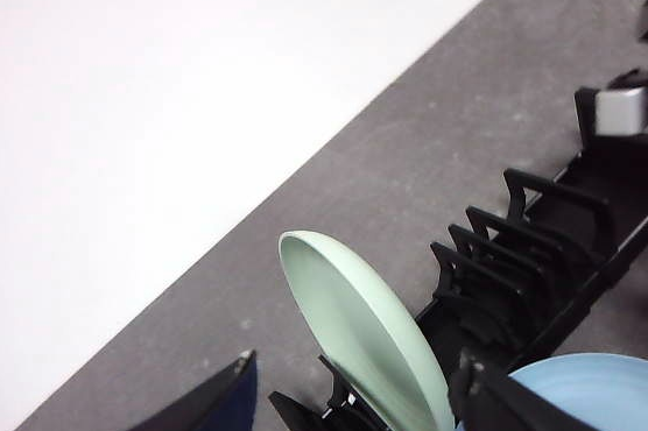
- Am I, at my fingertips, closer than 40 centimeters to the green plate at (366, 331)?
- Yes.
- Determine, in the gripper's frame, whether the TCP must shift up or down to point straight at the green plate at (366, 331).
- Down.
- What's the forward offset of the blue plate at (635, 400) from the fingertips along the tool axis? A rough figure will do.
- Approximately 0.21 meters.
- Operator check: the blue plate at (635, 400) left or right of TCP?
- Right.
